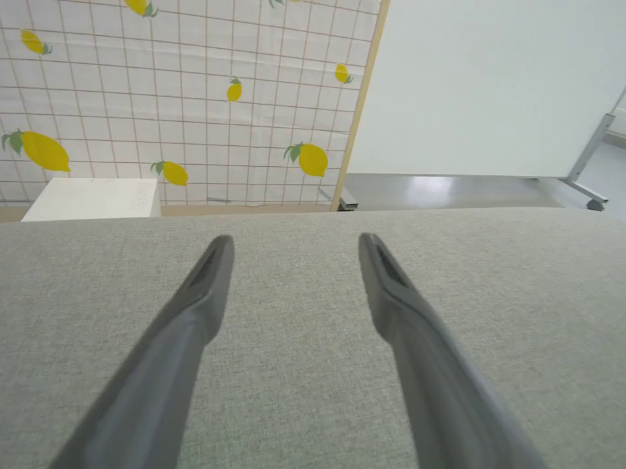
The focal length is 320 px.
I'm wondering how far the white box at pixel (x=94, y=198) is from the lemon-print screen at pixel (x=130, y=98). In cm, please. Answer: 22.2 centimeters
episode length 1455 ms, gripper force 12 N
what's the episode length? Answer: The episode length is 1455 ms.
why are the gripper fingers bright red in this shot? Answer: They're not red, they're grey.
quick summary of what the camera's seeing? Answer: Two blurry grey gripper fingers over an empty grey surface, with a white box-like object at its far edge, a lemon-patterned grid panel behind it and a plain white panel on the right.
